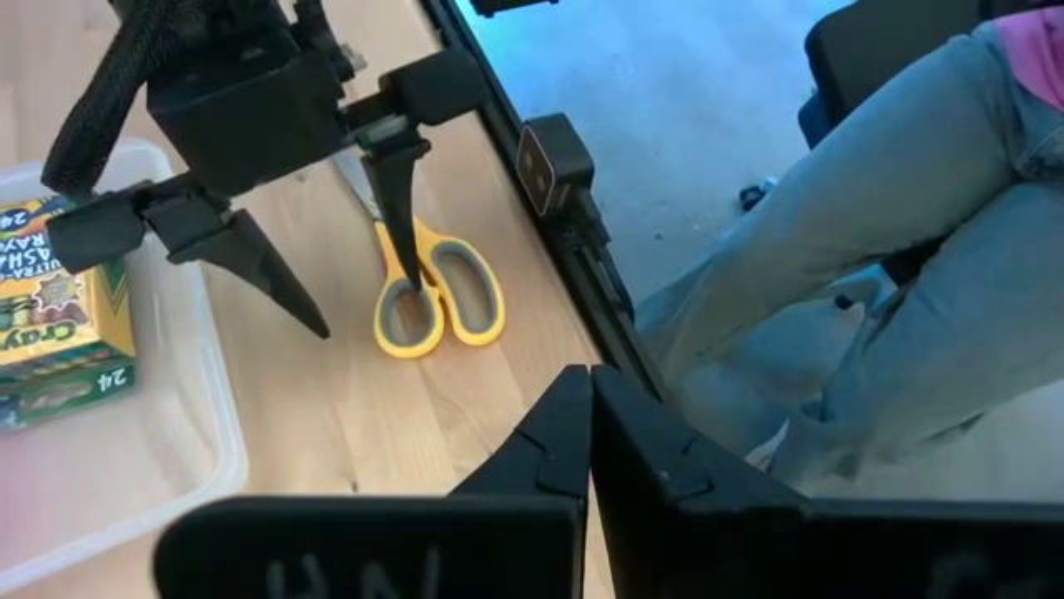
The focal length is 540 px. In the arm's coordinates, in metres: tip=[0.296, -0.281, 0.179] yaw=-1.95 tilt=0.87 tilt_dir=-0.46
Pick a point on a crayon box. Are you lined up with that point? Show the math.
Crayon box: pixel (49, 300)
Going straight down, the gripper lands at: (522, 526)
Offset right in the image ≈ -0.241 m
Offset up in the image ≈ 0.096 m
Image right, in the arm's axes = (cos(yaw), sin(yaw)) = (cos(-1.95), sin(-1.95)) = (-0.370, -0.929)
Image up, in the arm's axes = (-sin(yaw), cos(yaw)) = (0.929, -0.370)
Move = offset right × image right + offset up × image up = -0.241 × (-0.370, -0.929) + 0.096 × (0.929, -0.370) = (0.178, 0.188) m
Target = tip + move = (0.296, -0.281) + (0.178, 0.188) = (0.474, -0.093) m
Length of the move = √(0.178² + 0.188²) = 0.259 m
Lined up (within 0.02 m)? 0.259 ≥ 0.02, so no
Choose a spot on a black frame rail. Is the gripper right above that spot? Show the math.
Black frame rail: pixel (566, 217)
Going straight down, the gripper lands at: (522, 526)
Offset right in the image ≈ 0.022 m
Offset up in the image ≈ 0.174 m
Image right, in the arm's axes = (cos(yaw), sin(yaw)) = (cos(-1.95), sin(-1.95)) = (-0.370, -0.929)
Image up, in the arm's axes = (-sin(yaw), cos(yaw)) = (0.929, -0.370)
Move = offset right × image right + offset up × image up = 0.022 × (-0.370, -0.929) + 0.174 × (0.929, -0.370) = (0.154, -0.085) m
Target = tip + move = (0.296, -0.281) + (0.154, -0.085) = (0.450, -0.366) m
Length of the move = √(0.154² + (-0.085)²) = 0.176 m
Lined up (within 0.02 m)? 0.176 ≥ 0.02, so no
